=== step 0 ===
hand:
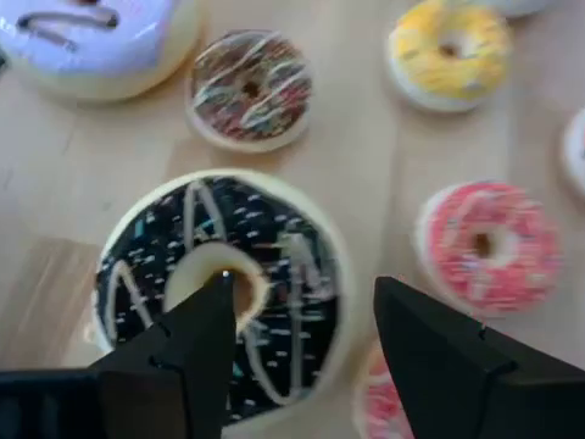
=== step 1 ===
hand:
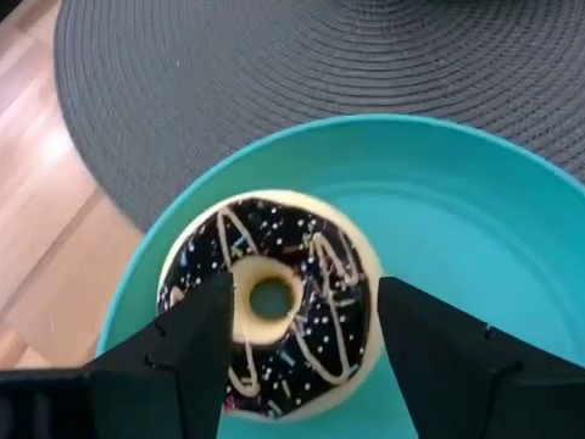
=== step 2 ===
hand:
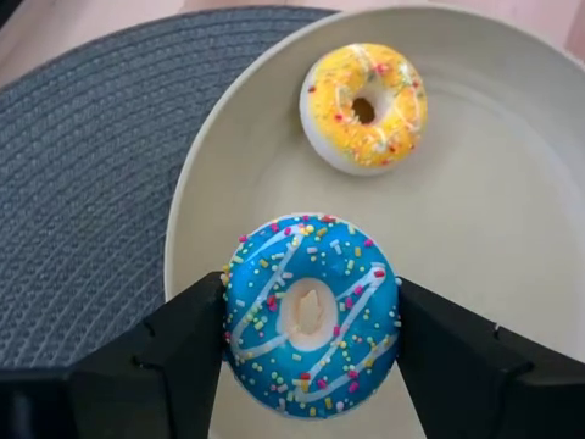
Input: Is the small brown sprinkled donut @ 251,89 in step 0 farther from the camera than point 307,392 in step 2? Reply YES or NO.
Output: YES
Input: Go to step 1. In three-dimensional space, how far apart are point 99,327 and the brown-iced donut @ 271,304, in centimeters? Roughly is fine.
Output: 8
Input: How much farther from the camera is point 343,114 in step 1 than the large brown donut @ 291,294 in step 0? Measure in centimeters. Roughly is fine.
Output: 9
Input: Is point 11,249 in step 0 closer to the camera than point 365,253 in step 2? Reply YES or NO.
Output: NO
